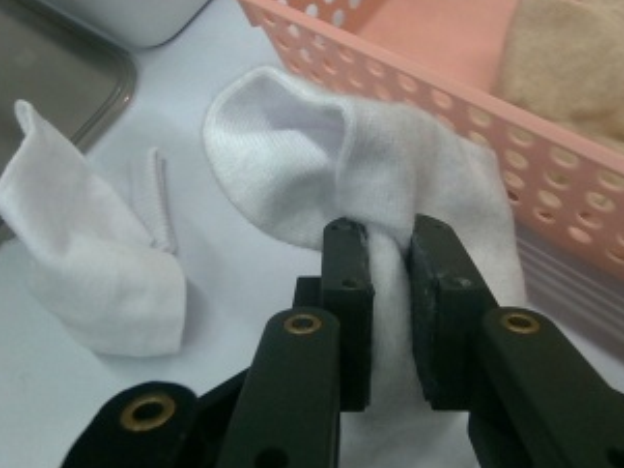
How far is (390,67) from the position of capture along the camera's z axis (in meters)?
0.15

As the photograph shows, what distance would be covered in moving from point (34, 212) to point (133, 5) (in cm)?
16.6

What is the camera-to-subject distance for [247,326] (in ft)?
0.72

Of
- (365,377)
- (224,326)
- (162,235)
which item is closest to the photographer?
(365,377)

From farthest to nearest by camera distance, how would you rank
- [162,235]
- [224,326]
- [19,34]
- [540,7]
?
[19,34]
[162,235]
[224,326]
[540,7]

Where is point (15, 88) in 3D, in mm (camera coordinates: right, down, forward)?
(-217, -108, 346)

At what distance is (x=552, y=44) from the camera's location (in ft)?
0.58

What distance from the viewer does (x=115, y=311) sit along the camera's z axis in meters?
0.20

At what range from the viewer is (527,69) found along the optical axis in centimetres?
18.1

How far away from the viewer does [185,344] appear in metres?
0.23

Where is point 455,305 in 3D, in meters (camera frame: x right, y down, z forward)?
(0.024, 0.012, 0.074)

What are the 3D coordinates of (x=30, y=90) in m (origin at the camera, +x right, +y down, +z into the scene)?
(-0.203, -0.105, 0.340)

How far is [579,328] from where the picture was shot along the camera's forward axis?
0.17 meters

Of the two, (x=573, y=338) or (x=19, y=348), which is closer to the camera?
(x=573, y=338)

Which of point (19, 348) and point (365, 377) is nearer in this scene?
point (365, 377)

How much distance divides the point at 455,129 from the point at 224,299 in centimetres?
13.6

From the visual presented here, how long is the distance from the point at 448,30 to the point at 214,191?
161 mm

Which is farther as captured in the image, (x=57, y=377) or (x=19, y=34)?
(x=19, y=34)

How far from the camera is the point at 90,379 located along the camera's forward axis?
0.23 m

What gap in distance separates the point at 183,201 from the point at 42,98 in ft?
0.52

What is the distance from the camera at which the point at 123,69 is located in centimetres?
31.5

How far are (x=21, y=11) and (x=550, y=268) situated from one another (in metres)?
0.44

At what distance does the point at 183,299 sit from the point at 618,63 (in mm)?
206
